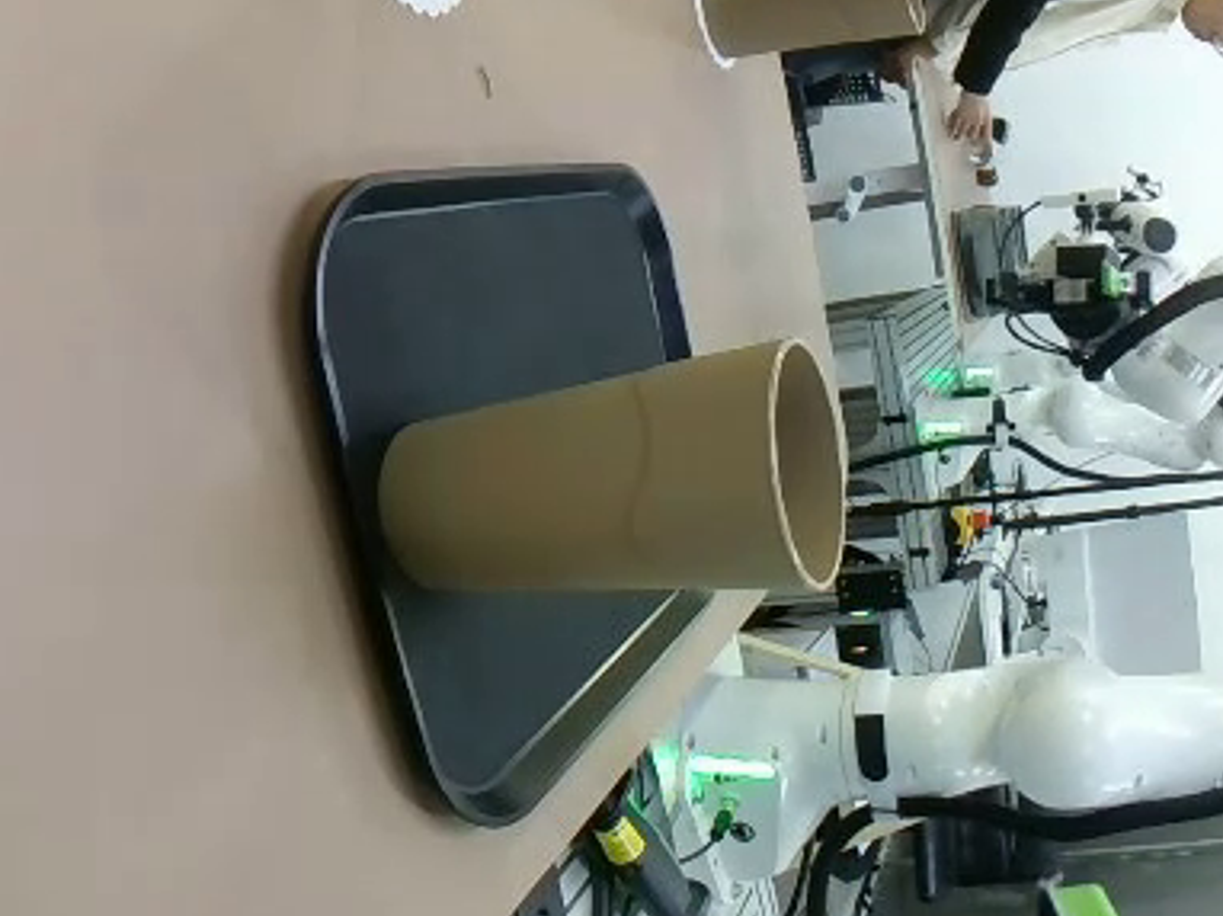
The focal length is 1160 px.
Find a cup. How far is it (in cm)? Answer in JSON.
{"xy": [686, 475], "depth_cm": 36.5}
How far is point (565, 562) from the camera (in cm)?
39.4
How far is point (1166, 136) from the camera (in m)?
3.29
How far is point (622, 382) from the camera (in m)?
0.39
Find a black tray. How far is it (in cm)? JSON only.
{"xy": [475, 289], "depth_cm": 48.9}
